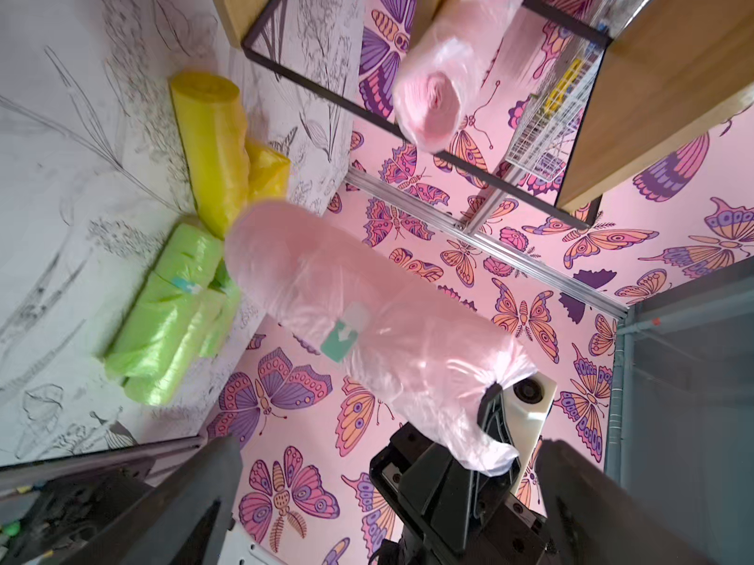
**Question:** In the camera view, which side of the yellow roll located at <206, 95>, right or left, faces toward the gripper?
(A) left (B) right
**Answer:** (B)

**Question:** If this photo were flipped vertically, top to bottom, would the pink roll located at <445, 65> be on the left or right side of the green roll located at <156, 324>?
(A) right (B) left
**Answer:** (A)

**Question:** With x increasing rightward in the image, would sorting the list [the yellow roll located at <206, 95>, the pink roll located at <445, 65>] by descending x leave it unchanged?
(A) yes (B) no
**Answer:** (B)

